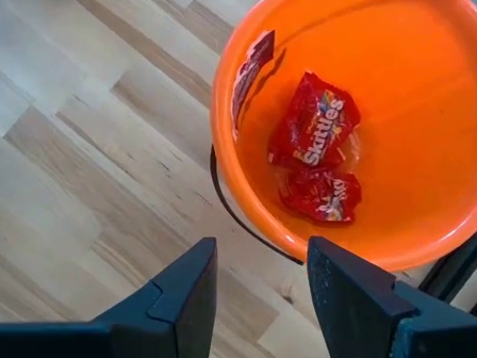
Horizontally in the photo, is the path from the red packet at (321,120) to the orange plastic bucket at (409,52) to the right or to the left?
Right.

As seen in this image, should the gripper go down or up to get clear of the orange plastic bucket at (409,52)?
Down.

Which vertical direction in the frame gets the orange plastic bucket at (409,52) over to the red packet?
Down.

